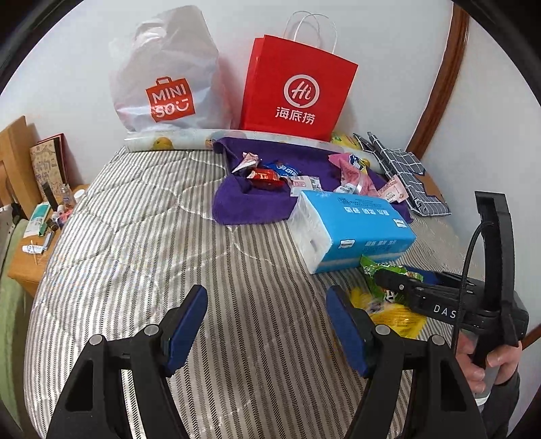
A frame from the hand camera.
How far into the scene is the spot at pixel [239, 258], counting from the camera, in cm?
22.1 centimetres
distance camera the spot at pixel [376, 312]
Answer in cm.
16.3 centimetres
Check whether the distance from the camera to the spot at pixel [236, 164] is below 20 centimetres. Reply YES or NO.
NO
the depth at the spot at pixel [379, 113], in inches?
21.4 inches
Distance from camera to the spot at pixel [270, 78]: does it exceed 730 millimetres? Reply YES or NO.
NO
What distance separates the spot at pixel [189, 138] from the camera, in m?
0.353 metres
